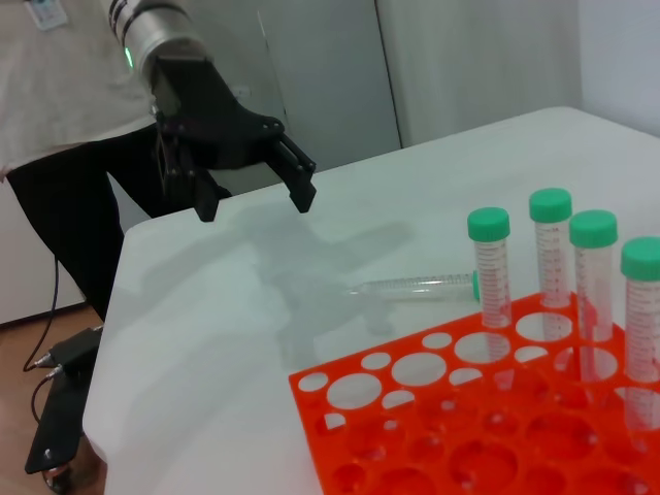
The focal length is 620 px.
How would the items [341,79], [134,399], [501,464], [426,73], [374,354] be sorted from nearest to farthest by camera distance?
[501,464] → [374,354] → [134,399] → [426,73] → [341,79]

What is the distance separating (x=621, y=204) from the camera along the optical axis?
59.6cm

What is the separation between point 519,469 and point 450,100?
1.394 m

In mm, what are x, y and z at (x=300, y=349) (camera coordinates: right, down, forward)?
(-28, 78, 488)

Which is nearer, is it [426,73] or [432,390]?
[432,390]

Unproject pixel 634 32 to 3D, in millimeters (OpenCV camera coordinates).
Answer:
(334, -244, 708)

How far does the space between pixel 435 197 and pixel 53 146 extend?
2.808 ft

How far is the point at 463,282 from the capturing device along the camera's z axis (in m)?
0.524

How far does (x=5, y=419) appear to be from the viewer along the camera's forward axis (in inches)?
76.41

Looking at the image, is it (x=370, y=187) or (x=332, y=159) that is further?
(x=332, y=159)

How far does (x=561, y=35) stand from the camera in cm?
102.8

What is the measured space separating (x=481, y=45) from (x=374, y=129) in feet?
2.802

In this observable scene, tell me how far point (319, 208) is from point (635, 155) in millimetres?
353

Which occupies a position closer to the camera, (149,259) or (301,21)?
(149,259)

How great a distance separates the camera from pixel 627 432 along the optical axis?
0.306 m

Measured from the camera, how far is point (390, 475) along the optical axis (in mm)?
306

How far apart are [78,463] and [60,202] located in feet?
2.509

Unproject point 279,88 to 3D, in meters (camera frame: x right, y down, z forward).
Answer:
(-0.186, -0.526, 2.044)

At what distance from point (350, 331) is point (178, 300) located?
0.622 ft

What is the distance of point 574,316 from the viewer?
0.362 metres

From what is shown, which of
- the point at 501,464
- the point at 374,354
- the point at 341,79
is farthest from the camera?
the point at 341,79

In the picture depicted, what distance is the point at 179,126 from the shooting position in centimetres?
43.2

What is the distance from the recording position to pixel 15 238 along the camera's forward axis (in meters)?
2.293
